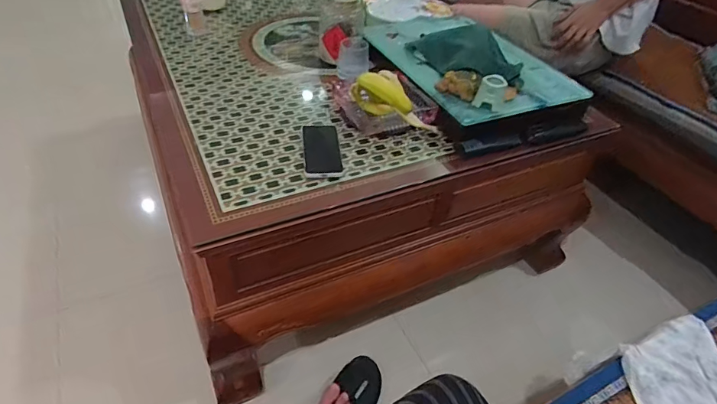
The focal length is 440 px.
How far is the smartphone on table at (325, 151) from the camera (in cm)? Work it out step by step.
Opposite edges: (322, 125), (322, 178)
Actual size ≈ 10.3 cm
Size in the image = 178 − 125 = 53 px
Distance from the camera = focal length × actual size / size in the image = 440 × 10.3 / 53 = 85.5 cm
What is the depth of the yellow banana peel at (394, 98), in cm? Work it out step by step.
Opposite edges: (356, 103), (437, 127)
Actual size ≈ 17.3 cm
Size in the image = √((437 − 356)² + (127 − 103)²) = 84 px
Distance from the camera = focal length × actual size / size in the image = 440 × 17.3 / 84 = 90.6 cm
